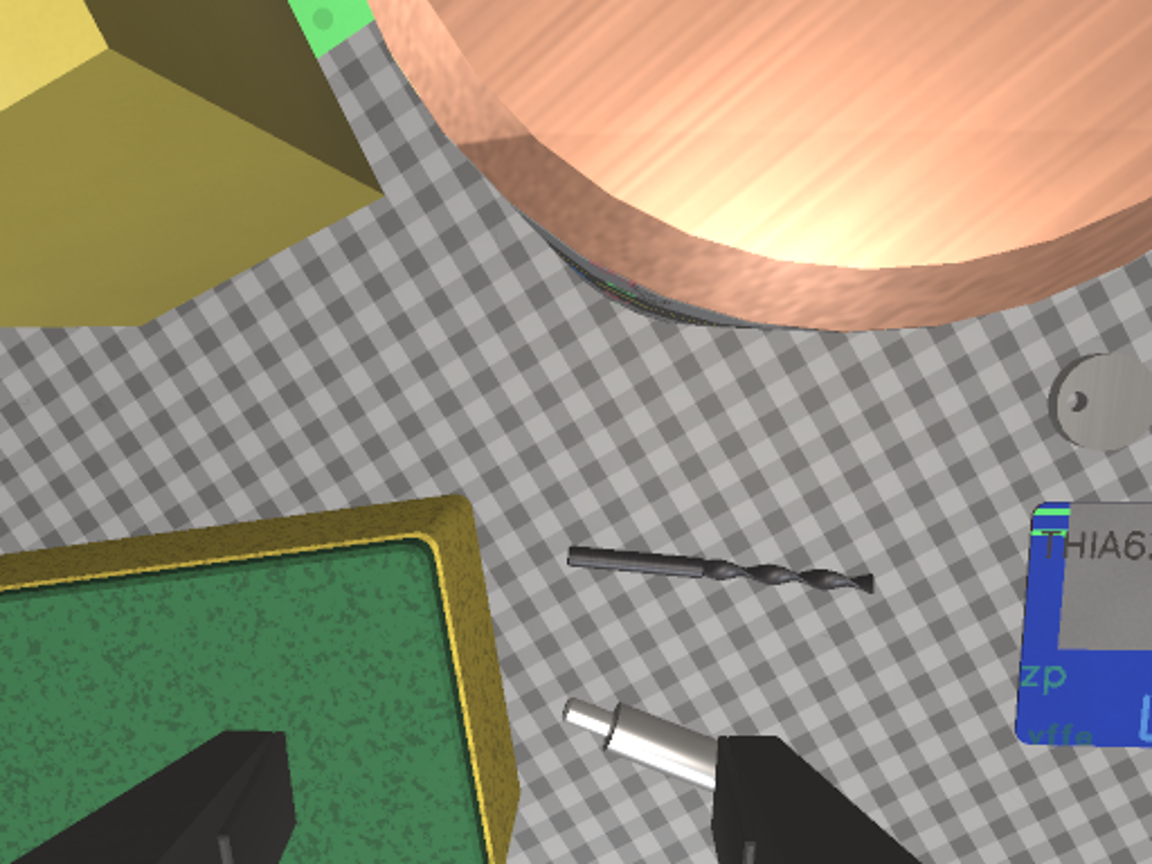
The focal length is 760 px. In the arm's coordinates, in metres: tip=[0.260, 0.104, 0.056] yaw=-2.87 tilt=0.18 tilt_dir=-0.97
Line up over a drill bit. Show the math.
Drill bit: pixel (709, 568)
Spot straight below the gripper: (545, 616)
Gap right in the image: about 0.036 m
Gap up in the image: about 0.013 m
Image right, in the arm's axes = (cos(yaw), sin(yaw)) = (cos(-2.87), sin(-2.87)) = (-0.963, -0.268)
Image up, in the arm's axes = (-sin(yaw), cos(yaw)) = (0.268, -0.963)
Move = gap right * image right + gap up * image up = 0.036 * (-0.963, -0.268) + 0.013 * (0.268, -0.963) = (-0.031, -0.022) m
Target = tip + move = (0.260, 0.104) + (-0.031, -0.022) = (0.229, 0.082) m
Length of the move = sqrt((-0.031)^2 + (-0.022)^2) = 0.038 m
Lined up before moving (within 0.02 m)? 0.038 >= 0.02, so no
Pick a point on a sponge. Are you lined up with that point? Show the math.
Sponge: pixel (268, 651)
Spot straight below the gripper: (545, 616)
Gap right in the image: about -0.043 m
Gap up in the image: about 0.008 m, ignoring height (the point only appears below the landing spot because of the viewpoint)
Image right, in the arm's axes = (cos(yaw), sin(yaw)) = (cos(-2.87), sin(-2.87)) = (-0.963, -0.268)
Image up, in the arm's axes = (-sin(yaw), cos(yaw)) = (0.268, -0.963)
Move = gap right * image right + gap up * image up = -0.043 * (-0.963, -0.268) + 0.008 * (0.268, -0.963) = (0.044, 0.004) m
Target = tip + move = (0.260, 0.104) + (0.044, 0.004) = (0.304, 0.108) m
Length of the move = sqrt(0.044^2 + 0.004^2) = 0.044 m
Lined up (within 0.02 m)? 0.044 >= 0.02, so no
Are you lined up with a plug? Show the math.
Plug: pixel (649, 741)
Spot straight below the gripper: (545, 616)
Gap right in the image: about 0.024 m
Gap up in the image: about -0.023 m
Image right, in the arm's axes = (cos(yaw), sin(yaw)) = (cos(-2.87), sin(-2.87)) = (-0.963, -0.268)
Image up, in the arm's axes = (-sin(yaw), cos(yaw)) = (0.268, -0.963)
Move = gap right * image right + gap up * image up = 0.024 * (-0.963, -0.268) + (-0.023) * (0.268, -0.963) = (-0.029, 0.016) m
Target = tip + move = (0.260, 0.104) + (-0.029, 0.016) = (0.231, 0.120) m
Length of the move = sqrt((-0.029)^2 + 0.016^2) = 0.033 m
Lined up (within 0.02 m)? 0.033 >= 0.02, so no
